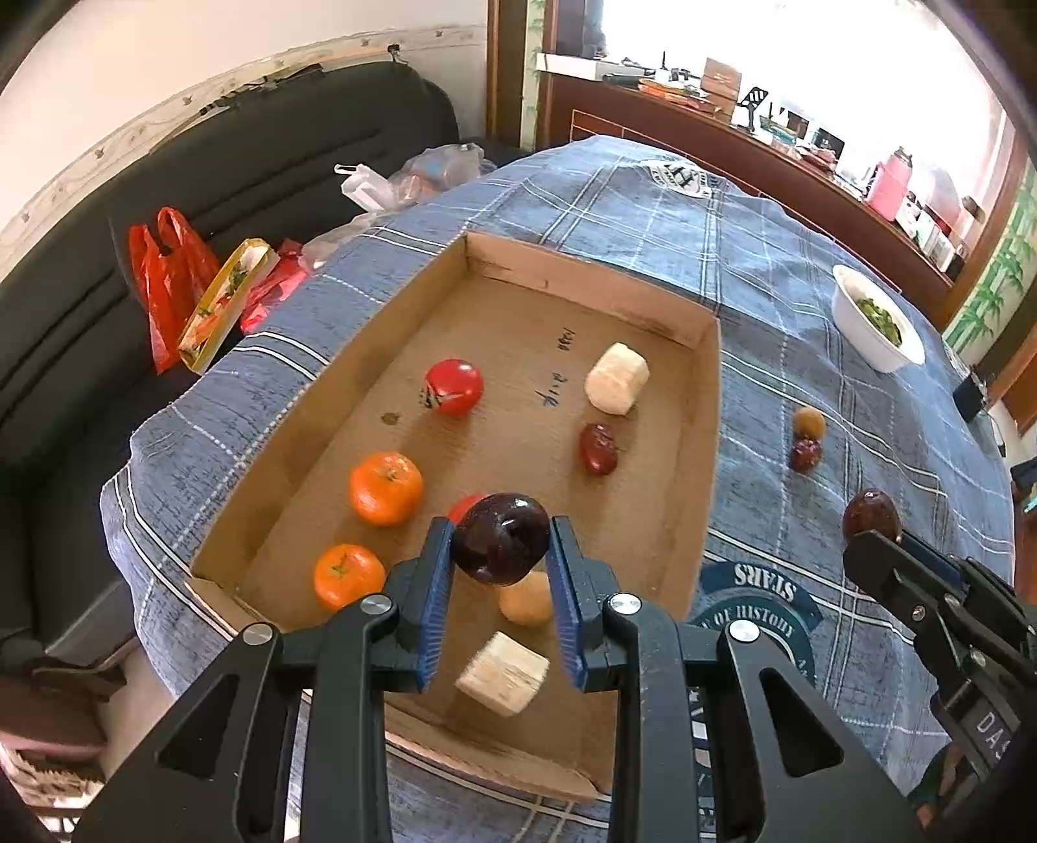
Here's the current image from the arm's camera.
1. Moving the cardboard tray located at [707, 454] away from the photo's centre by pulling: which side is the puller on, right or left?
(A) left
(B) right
(B)
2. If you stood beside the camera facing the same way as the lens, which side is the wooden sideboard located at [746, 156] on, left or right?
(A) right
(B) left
(A)
